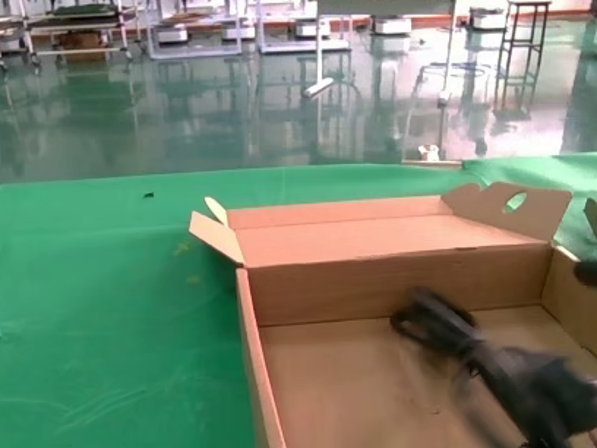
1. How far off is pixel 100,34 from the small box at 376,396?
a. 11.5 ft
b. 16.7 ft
b. 16.7 ft
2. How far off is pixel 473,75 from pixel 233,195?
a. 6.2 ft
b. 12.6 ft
b. 12.6 ft
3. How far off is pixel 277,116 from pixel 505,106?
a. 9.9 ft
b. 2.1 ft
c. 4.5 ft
c. 4.5 ft
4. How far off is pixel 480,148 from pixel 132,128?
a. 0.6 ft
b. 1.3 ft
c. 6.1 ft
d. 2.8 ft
c. 6.1 ft
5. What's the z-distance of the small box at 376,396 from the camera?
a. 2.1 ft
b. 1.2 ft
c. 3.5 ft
b. 1.2 ft
